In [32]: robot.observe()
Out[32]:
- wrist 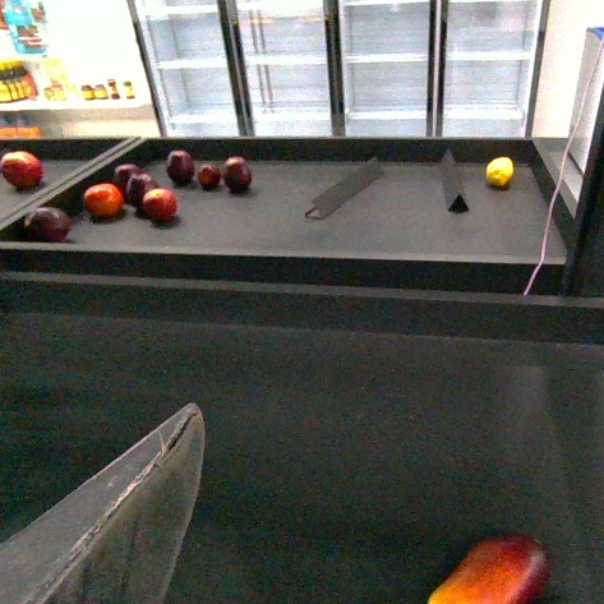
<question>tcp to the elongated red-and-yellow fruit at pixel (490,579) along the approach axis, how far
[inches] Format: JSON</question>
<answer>{"answer_in": 7.3}</answer>
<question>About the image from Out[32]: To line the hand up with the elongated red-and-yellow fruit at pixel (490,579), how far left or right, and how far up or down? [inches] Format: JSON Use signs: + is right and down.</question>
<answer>{"right_in": 3.7, "down_in": 13.6}</answer>
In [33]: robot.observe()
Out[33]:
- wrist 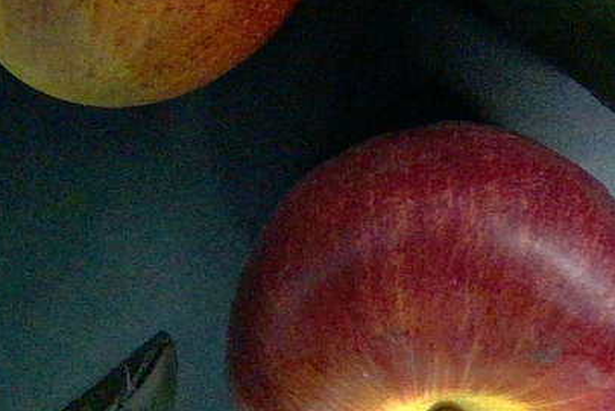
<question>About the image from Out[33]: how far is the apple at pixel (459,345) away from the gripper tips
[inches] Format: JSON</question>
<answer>{"answer_in": 0.9}</answer>
